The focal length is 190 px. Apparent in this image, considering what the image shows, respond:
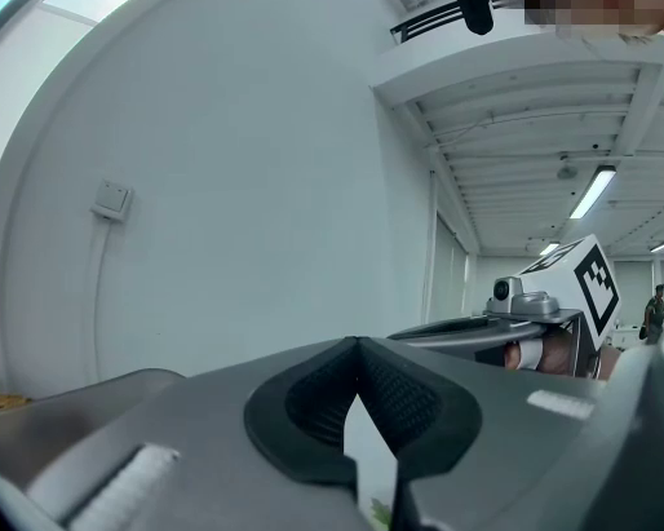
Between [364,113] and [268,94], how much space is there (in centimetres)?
64.7

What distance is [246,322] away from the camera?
1.934 ft

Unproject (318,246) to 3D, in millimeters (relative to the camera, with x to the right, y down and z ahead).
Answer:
(-55, -78, 780)

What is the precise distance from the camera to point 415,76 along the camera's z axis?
30.67 inches

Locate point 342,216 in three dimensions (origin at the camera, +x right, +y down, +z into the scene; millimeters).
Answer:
(48, -226, 870)

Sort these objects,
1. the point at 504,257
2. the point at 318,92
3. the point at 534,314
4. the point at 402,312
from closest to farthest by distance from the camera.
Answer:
the point at 534,314, the point at 318,92, the point at 402,312, the point at 504,257

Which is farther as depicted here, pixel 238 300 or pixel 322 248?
pixel 322 248

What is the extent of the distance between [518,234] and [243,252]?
5101 millimetres

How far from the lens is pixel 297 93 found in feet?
2.04

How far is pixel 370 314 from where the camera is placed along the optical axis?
3.510 feet

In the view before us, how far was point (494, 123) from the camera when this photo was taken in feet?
3.40

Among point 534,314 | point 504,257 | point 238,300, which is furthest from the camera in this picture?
point 504,257

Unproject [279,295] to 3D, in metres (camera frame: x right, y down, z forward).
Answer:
(-0.181, 0.103, 0.670)

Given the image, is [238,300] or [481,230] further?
[481,230]

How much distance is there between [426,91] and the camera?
2.781ft

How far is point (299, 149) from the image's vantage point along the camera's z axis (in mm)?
670

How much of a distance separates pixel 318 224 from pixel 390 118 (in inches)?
43.01

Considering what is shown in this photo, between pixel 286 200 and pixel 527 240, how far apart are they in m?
5.48

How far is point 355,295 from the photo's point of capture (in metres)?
0.97

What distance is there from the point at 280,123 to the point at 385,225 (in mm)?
804

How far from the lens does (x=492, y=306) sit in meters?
0.14

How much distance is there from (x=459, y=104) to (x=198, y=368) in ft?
7.18

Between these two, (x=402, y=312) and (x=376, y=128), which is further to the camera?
(x=402, y=312)
